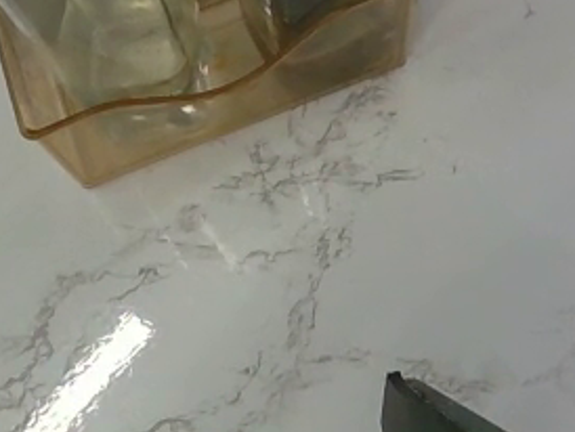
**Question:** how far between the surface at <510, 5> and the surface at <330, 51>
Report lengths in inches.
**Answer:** 3.5 in

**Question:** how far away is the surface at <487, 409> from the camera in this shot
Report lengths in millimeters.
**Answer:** 318 mm

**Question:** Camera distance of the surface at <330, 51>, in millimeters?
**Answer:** 341 mm

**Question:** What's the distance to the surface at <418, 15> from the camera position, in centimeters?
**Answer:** 38.1 cm

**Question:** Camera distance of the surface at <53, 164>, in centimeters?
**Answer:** 37.3 cm

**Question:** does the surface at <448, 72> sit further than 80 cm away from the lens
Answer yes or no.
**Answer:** No

